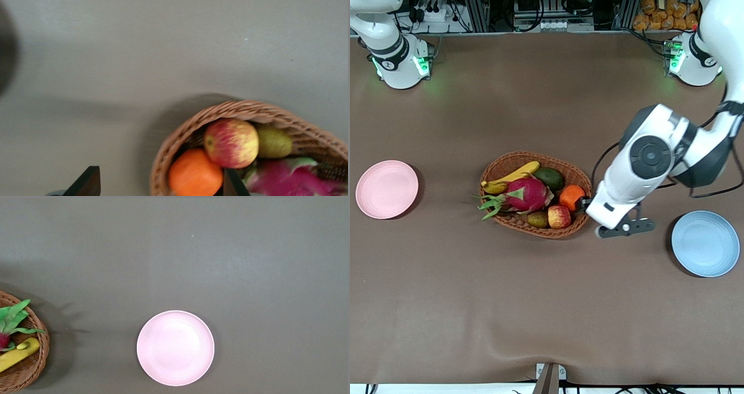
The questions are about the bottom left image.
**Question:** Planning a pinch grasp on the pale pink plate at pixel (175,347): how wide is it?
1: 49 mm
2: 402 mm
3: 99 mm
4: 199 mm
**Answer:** 4

